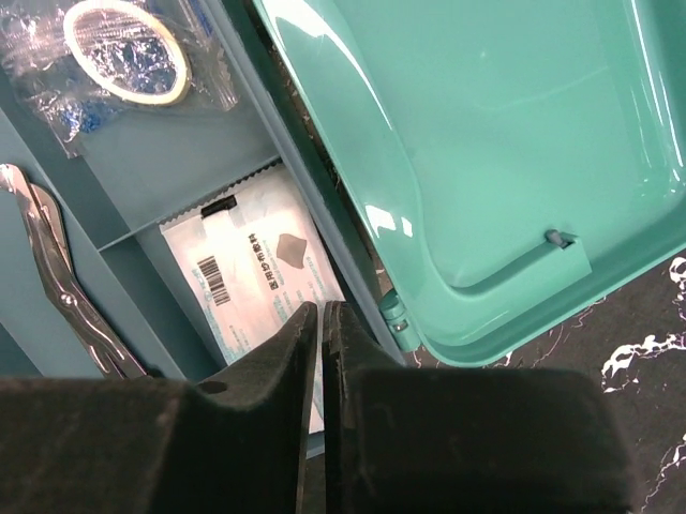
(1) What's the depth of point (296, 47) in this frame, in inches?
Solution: Approximately 5.3 inches
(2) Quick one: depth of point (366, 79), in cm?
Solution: Approximately 14.7 centimeters
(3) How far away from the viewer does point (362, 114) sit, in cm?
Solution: Approximately 14.7 centimeters
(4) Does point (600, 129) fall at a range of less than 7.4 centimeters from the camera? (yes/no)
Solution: No
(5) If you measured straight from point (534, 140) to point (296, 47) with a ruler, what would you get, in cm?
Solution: Approximately 10.8 centimeters
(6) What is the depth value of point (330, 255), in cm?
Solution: Approximately 15.5 centimeters
